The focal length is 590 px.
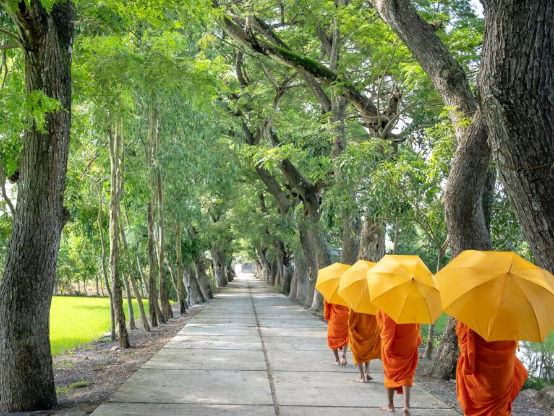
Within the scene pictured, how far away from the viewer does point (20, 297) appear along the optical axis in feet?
21.1

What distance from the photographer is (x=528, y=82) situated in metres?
5.73

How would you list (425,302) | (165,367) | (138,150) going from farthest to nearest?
(138,150)
(165,367)
(425,302)

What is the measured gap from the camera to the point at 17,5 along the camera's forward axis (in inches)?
237

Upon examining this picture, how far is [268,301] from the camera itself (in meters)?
26.2

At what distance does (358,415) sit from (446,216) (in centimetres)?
314

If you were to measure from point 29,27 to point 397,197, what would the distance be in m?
6.70

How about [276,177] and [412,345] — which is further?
[276,177]

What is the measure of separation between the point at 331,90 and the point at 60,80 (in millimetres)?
7566

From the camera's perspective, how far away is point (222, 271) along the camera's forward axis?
43313mm

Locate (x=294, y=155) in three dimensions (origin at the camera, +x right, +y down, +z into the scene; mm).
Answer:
(454, -1400, 16086)

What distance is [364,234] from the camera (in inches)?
567

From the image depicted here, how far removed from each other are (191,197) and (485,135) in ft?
38.5

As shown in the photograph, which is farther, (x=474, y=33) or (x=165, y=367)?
(x=474, y=33)

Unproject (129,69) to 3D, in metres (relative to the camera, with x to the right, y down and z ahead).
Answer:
(-2.33, -2.18, 9.26)

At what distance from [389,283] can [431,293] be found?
1.43 feet

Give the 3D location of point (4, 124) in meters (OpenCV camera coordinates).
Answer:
(-2.66, -0.81, 5.62)

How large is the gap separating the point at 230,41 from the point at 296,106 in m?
5.61

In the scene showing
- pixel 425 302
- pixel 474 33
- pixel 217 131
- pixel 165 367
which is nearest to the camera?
pixel 425 302

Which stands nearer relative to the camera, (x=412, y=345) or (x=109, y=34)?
(x=412, y=345)

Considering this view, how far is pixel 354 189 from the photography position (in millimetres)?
11567

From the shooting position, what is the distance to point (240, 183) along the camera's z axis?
84.9ft

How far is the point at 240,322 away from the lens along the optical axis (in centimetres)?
1650
